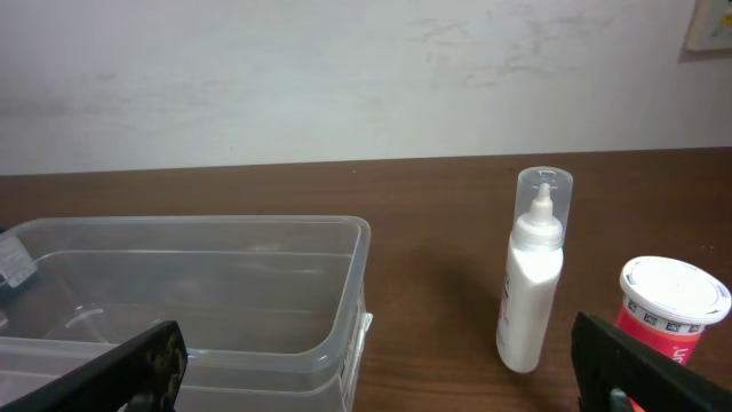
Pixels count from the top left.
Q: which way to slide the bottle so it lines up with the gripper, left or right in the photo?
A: left
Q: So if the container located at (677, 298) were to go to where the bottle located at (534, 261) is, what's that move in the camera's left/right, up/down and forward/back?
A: left by 5.0 cm, up by 1.1 cm, forward by 4.2 cm
